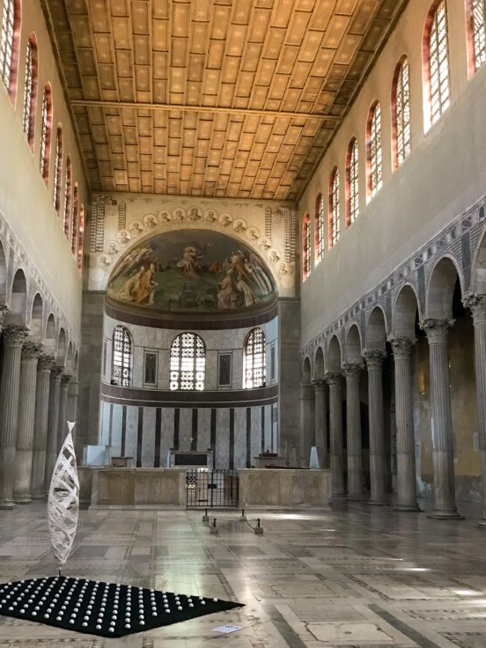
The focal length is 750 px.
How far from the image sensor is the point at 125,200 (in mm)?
33977

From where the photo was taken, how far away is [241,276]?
38484mm

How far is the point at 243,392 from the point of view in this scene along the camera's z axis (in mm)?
39636

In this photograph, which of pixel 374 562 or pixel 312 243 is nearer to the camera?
pixel 374 562

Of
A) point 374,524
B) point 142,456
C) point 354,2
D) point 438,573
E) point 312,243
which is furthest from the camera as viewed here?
point 142,456

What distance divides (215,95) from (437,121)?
988 centimetres

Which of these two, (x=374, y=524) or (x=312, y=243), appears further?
(x=312, y=243)

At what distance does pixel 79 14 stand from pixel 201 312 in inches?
845

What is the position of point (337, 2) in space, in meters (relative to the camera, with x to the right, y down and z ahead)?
(2.61, -8.88, 20.72)

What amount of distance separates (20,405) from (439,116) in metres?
14.4

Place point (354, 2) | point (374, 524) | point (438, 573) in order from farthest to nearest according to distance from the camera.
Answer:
point (354, 2) > point (374, 524) > point (438, 573)

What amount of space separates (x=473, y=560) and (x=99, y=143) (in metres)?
23.3

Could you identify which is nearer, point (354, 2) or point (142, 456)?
point (354, 2)

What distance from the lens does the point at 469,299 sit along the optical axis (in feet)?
51.6

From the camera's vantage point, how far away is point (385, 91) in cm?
2243

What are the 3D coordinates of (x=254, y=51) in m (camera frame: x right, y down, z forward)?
(0.36, -8.35, 23.02)

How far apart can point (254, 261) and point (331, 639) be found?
3087cm

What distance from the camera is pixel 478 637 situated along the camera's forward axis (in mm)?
5613

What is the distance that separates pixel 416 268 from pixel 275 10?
836cm

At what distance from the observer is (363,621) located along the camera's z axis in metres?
6.16

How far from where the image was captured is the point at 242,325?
133 feet

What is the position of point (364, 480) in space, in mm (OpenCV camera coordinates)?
(5263, 6746, 32298)

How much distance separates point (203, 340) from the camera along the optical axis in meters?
41.3
